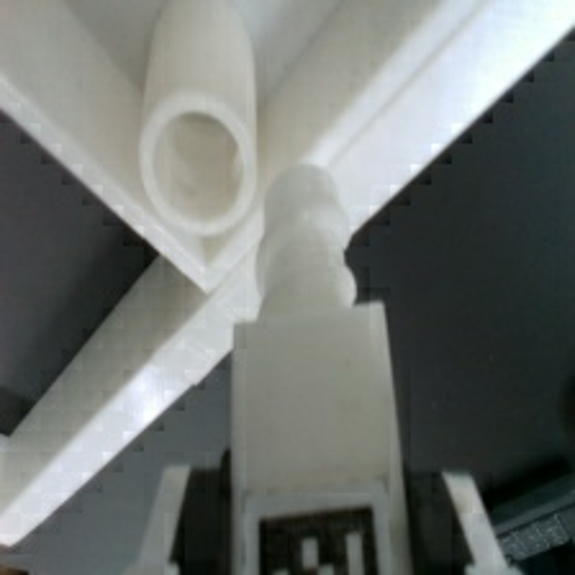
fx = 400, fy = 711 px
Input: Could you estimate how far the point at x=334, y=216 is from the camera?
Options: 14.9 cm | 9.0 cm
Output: 9.0 cm
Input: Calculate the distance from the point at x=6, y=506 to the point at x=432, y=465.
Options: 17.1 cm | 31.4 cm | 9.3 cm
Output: 31.4 cm
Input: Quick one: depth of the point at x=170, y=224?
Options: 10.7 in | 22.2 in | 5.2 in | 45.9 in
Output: 5.2 in
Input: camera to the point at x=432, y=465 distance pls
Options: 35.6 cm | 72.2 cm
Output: 35.6 cm
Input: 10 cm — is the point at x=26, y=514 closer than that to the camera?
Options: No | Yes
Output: No
